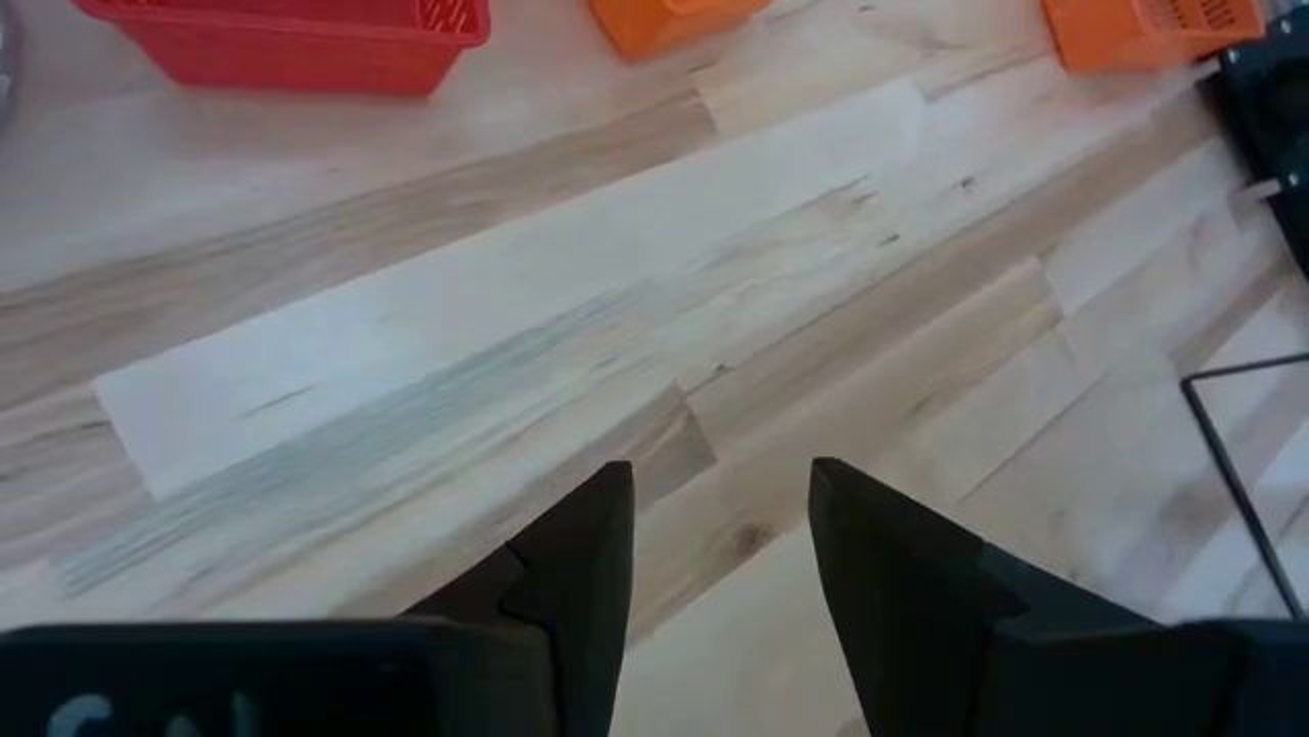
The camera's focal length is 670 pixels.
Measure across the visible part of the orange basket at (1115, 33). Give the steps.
Real size ≈ 14.8 cm
Edges: (1056, 35), (1260, 35)
Apparent size = 1260 - 1056 = 204 px
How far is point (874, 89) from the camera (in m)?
0.379
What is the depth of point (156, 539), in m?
0.210
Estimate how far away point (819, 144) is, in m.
0.354
